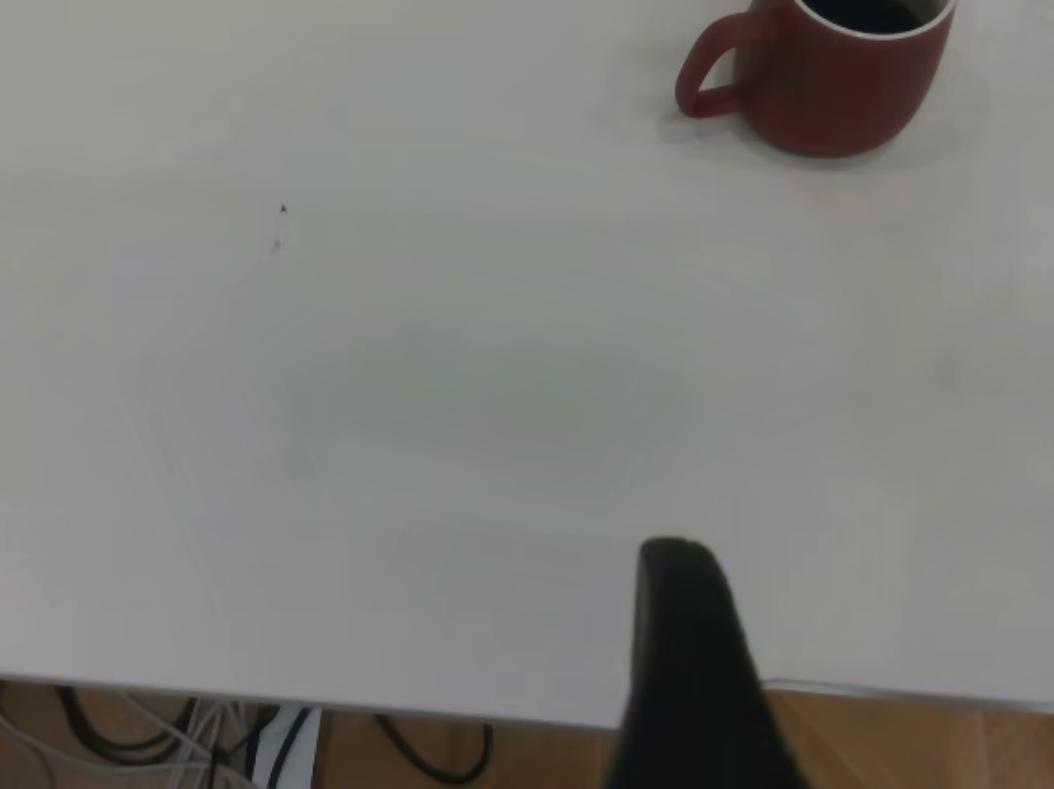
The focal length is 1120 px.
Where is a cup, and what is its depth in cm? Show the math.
Position in the image: (841, 65)
Edges: (753, 1), (937, 70)
Size in pixels = √((937 − 753)² + (70 − 1)²) = 197 px
True size ≈ 9.0 cm
Distance = focal length × true size / size in pixels = 1120 × 9.0 / 197 = 51.2 cm
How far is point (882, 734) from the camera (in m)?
1.501
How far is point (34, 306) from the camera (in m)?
0.554
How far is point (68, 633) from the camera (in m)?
0.485
